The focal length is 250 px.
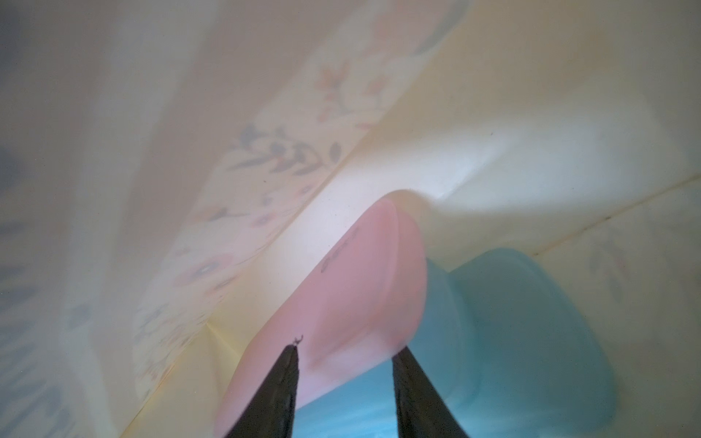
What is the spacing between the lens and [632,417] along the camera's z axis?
0.116 m

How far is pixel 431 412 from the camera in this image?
2.49 inches

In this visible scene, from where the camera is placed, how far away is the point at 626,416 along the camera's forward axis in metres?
0.118
